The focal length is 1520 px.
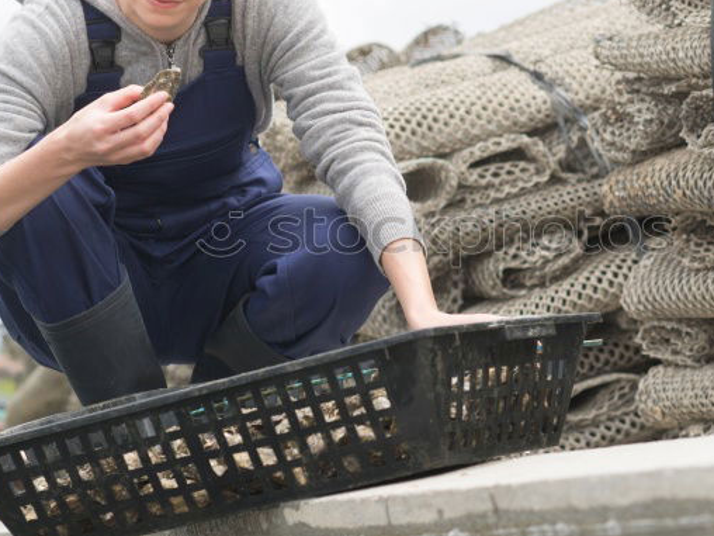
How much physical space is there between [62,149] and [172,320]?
86 cm

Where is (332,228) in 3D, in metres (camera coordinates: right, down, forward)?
(-0.05, -0.08, 3.03)

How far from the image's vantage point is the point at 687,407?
3.40 metres

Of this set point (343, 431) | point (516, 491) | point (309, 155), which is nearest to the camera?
point (516, 491)

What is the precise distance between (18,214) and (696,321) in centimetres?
166

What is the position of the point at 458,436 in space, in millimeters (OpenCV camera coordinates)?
(164, 270, 2432)

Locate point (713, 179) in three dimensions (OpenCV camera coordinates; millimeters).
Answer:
(773, -192, 3256)

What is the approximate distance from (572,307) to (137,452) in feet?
4.77

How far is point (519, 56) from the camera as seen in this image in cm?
402

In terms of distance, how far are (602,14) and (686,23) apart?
3.57 ft

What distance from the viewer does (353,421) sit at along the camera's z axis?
7.91 ft

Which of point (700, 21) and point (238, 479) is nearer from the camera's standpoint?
point (238, 479)

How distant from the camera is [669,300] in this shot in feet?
11.1

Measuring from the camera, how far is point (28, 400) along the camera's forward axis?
595cm

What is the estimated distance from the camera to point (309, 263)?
299cm

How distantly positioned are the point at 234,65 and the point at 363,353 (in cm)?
88

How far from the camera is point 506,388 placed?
2.54 m

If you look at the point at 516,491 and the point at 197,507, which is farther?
the point at 197,507

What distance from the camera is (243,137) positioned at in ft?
10.3

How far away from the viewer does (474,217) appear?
3752 millimetres

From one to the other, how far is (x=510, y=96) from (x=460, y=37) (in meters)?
1.04

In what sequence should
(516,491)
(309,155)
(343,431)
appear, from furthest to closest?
(309,155) → (343,431) → (516,491)

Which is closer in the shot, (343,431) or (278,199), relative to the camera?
(343,431)
